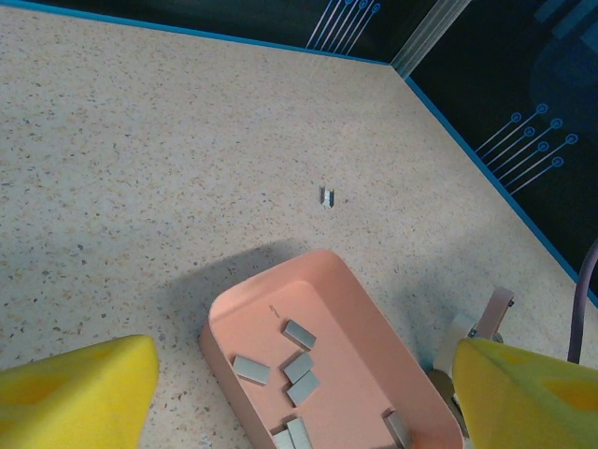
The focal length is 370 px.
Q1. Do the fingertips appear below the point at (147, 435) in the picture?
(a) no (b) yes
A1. (a)

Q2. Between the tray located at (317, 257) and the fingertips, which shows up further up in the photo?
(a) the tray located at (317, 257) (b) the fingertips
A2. (a)

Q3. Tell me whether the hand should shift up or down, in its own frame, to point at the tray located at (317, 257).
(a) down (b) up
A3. (a)

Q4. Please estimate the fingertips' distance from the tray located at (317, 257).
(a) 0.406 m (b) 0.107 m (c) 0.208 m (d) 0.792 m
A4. (c)

